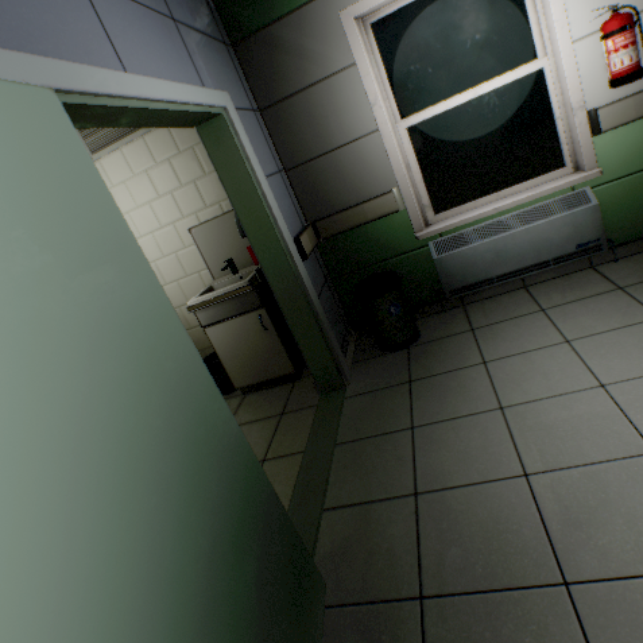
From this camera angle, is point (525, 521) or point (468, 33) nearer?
point (525, 521)

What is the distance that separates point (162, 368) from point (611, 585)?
62.8 inches

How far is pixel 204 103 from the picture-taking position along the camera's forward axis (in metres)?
2.31

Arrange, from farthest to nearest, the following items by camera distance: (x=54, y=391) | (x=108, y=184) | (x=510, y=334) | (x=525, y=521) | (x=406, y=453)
(x=108, y=184) > (x=510, y=334) > (x=406, y=453) > (x=525, y=521) > (x=54, y=391)

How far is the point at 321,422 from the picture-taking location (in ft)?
9.64

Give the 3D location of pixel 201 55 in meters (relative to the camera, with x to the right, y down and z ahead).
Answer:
(-0.74, -1.64, 2.58)

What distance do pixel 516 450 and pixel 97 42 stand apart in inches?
99.7

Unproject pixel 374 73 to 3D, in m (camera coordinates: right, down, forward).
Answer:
(0.39, -1.88, 3.20)

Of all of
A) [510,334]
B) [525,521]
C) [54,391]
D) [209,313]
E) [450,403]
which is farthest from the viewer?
[209,313]

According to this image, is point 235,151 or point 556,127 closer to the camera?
point 235,151

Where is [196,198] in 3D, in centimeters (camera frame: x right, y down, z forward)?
(-111, -109, 374)

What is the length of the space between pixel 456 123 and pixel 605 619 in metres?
3.10

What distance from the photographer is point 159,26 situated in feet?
7.10

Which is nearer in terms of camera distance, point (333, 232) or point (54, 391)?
point (54, 391)

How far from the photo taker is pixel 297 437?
2949 millimetres

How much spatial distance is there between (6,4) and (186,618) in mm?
1780

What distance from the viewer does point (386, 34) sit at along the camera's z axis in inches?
125

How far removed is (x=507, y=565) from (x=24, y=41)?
241 cm

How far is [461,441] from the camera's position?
2.31 meters

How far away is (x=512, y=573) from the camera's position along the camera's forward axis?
1.62 metres

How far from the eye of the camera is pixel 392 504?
2114 mm

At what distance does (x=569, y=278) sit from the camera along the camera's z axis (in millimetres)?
3436

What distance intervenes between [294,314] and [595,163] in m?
2.44
